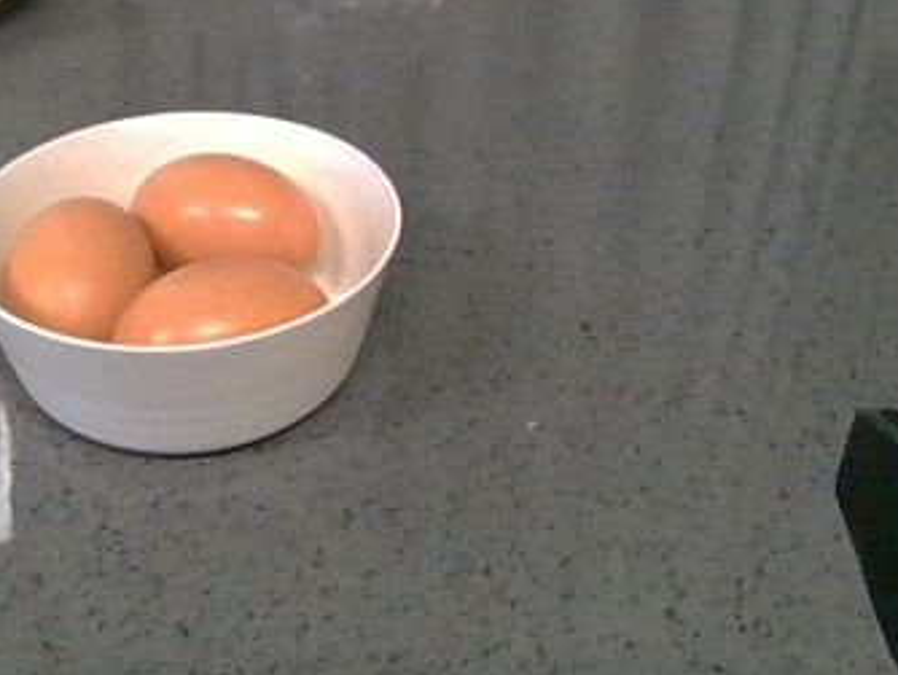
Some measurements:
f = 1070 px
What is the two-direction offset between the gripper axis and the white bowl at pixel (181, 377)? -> 1.4 inches left, 3.4 inches down
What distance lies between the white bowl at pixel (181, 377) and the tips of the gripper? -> 5.8 inches
